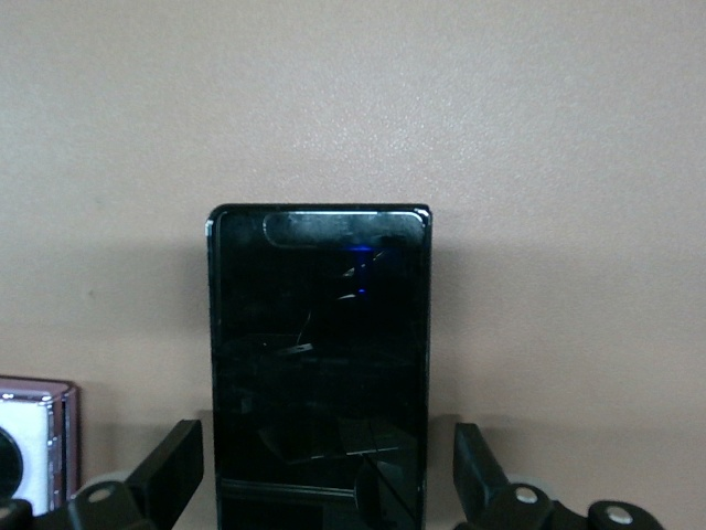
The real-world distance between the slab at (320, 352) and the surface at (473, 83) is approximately 10 centimeters.
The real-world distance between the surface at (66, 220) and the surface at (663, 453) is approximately 22 centimeters.
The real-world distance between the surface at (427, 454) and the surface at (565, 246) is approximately 9 centimeters.
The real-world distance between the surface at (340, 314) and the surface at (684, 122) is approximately 13 centimeters.
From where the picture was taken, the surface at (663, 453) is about 15 centimeters away.
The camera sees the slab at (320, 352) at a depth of 13 centimeters.
